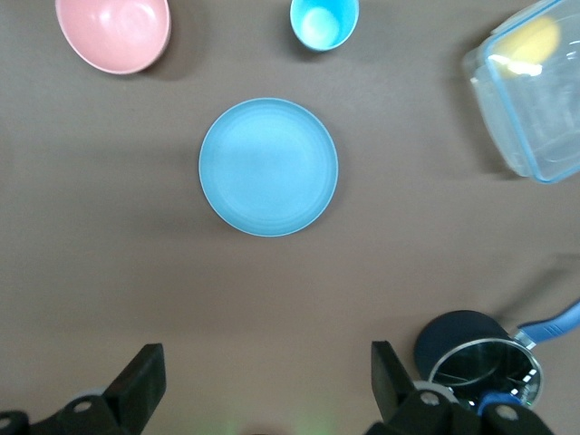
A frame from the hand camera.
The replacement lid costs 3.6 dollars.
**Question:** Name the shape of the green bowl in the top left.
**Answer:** It's round, but pink, not green.

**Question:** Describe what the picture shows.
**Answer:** Seen from above, a pink bowl, a blue cup, a blue plate, a clear container with a yellow item in it and a dark pot with a blue handle sit on a plain surface, with a black gripper in the foreground.

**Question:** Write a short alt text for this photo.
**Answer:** A blue plate lies on a grey-brown surface among other kitchen items, with black gripper fingers at the bottom edge.

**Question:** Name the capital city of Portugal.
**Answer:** Lisbon

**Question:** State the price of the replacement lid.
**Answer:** 3.6 dollars

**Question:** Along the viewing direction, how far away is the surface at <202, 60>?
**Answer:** about 48.6 cm

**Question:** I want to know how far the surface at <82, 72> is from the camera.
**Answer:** about 49.3 cm

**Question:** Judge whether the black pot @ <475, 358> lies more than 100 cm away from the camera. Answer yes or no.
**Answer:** no

